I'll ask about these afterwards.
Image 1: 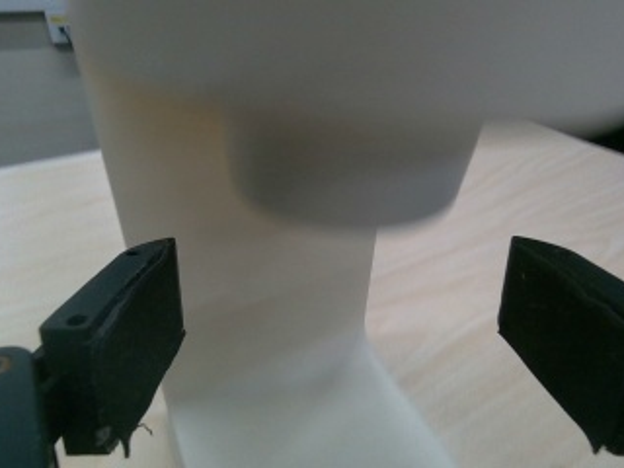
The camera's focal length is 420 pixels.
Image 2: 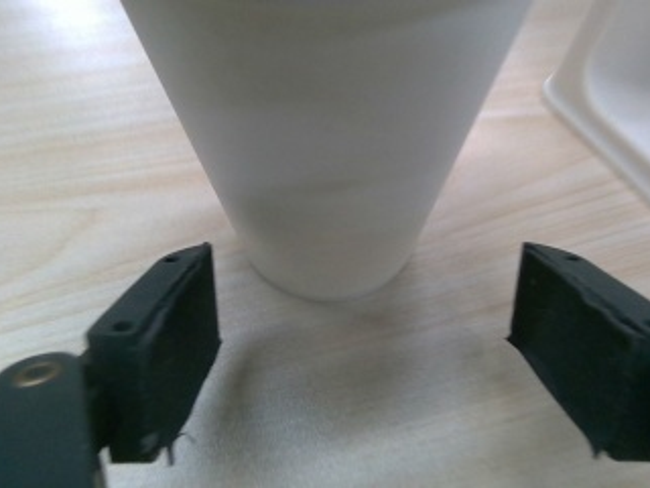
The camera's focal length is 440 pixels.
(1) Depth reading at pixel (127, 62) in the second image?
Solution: ~7.7 in
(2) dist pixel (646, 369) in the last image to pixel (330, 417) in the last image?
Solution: ~2.7 in
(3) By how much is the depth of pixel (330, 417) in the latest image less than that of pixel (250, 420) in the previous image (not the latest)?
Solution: 3.7 in
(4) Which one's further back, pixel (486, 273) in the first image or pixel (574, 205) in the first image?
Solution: pixel (574, 205) in the first image
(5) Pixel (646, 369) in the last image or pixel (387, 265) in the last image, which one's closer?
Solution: pixel (646, 369) in the last image
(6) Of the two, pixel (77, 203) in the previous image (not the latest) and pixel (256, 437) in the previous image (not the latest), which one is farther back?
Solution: pixel (77, 203) in the previous image (not the latest)
